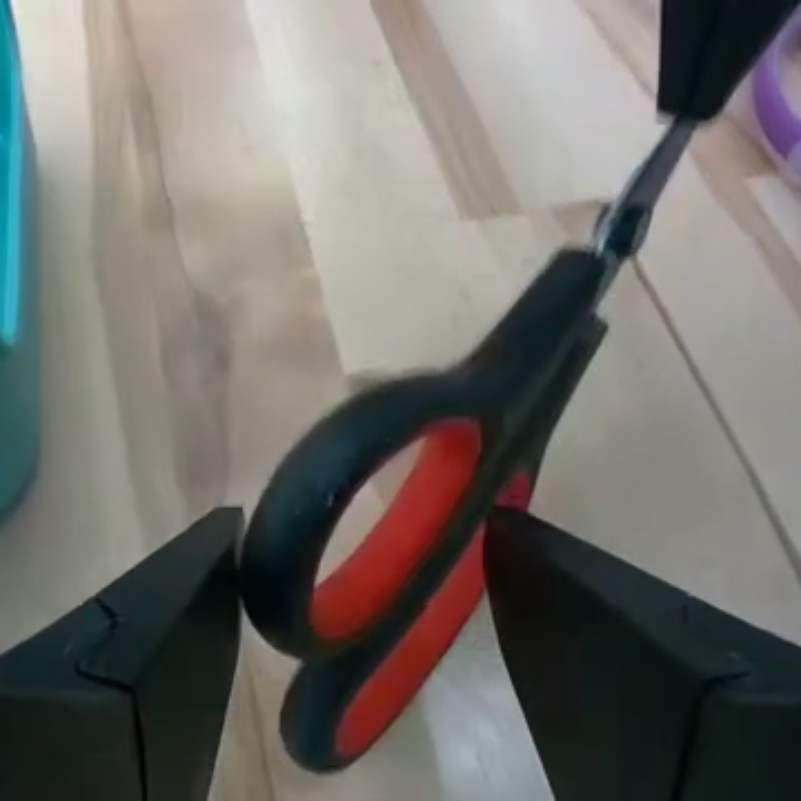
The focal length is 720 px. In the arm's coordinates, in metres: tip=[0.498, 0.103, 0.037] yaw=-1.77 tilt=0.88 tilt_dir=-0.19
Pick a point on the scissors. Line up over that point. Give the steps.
Scissors: at (414, 526)
Spot straight below the gripper: (368, 533)
Offset right in the picture ~ 0.006 m
Offset up in the picture ~ 0.000 m
Picture right, in the arm's axes = (cos(yaw), sin(yaw)) = (cos(-1.77), sin(-1.77)) = (-0.198, -0.980)
Picture up, in the arm's axes = (-sin(yaw), cos(yaw)) = (0.980, -0.198)
Move = offset right * picture right + offset up * picture up = 0.006 * (-0.198, -0.980) + 0.000 * (0.980, -0.198) = (-0.001, -0.006) m
Goal = tip + move = (0.498, 0.103) + (-0.001, -0.006) = (0.497, 0.097) m
Distance to move = sqrt((-0.001)**2 + (-0.006)**2) = 0.006 m
Lined up before moving (within 0.02 m)? 0.006 < 0.02, so yes
